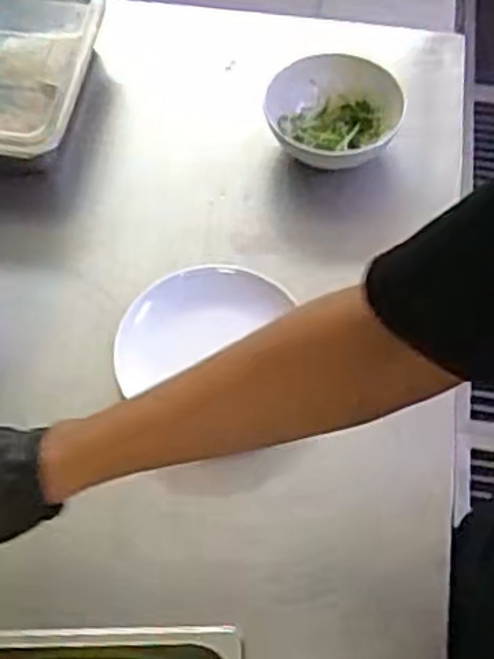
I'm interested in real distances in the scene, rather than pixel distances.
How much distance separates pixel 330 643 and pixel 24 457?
31.9 centimetres

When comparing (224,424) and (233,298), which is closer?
(224,424)

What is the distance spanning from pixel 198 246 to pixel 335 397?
0.43m

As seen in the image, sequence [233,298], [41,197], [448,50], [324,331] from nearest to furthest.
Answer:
1. [324,331]
2. [233,298]
3. [41,197]
4. [448,50]

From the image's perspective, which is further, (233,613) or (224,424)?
(233,613)

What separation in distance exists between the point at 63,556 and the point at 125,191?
43.6cm

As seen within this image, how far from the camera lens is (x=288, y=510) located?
752 millimetres

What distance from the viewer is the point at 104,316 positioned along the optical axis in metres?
0.89

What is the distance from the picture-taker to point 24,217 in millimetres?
954

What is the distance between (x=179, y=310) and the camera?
79.6cm

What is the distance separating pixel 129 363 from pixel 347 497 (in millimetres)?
235

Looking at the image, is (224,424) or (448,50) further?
(448,50)

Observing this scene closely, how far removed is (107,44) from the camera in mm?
1084

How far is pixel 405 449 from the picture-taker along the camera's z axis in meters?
0.75

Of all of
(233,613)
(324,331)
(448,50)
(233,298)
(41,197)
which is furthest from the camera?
(448,50)

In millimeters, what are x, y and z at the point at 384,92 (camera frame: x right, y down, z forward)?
(166, -285, 981)

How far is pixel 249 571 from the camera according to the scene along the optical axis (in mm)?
743

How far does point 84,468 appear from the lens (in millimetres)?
531

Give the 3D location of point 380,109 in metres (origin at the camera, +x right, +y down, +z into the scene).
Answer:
(0.160, -0.263, 0.973)

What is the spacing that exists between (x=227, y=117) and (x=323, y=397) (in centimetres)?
61.1

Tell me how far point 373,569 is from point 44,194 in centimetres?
56.0

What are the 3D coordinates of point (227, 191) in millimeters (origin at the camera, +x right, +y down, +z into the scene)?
(-24, -163, 967)

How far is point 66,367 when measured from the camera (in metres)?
0.90
